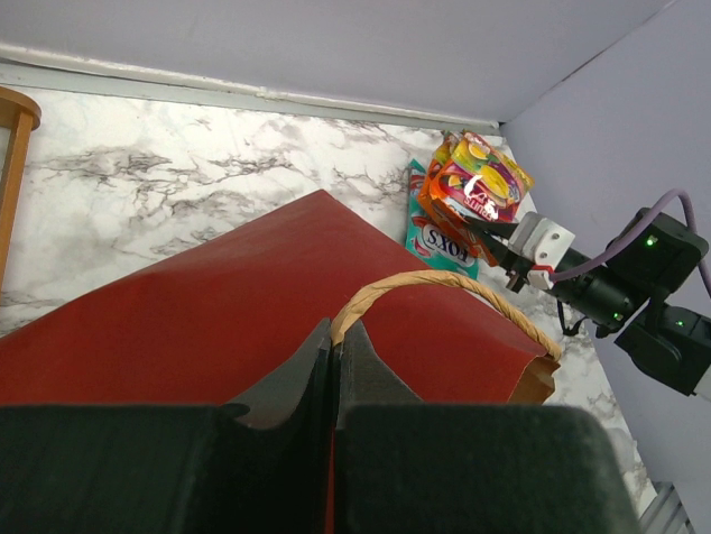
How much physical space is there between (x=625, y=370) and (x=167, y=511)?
0.923m

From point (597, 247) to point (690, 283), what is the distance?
157mm

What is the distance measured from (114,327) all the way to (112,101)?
298 mm

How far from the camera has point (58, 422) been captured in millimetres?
33

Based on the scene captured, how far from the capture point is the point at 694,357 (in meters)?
0.395

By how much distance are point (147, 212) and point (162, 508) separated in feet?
1.406

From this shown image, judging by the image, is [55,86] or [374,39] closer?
[55,86]

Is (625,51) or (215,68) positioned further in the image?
(625,51)

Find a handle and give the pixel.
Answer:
(443, 277)

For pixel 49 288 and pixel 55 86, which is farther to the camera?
pixel 55 86

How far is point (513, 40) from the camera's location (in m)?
0.644

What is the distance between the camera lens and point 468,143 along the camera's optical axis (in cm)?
60.6

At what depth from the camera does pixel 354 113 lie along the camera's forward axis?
635 millimetres

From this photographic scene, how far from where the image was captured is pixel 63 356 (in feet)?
0.756

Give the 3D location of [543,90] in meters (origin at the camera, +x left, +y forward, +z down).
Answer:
(-0.356, 0.829, -0.335)

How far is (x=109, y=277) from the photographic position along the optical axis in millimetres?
372

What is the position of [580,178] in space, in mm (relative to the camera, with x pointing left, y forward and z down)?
(-421, 817, -165)

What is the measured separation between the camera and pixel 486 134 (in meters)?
0.844
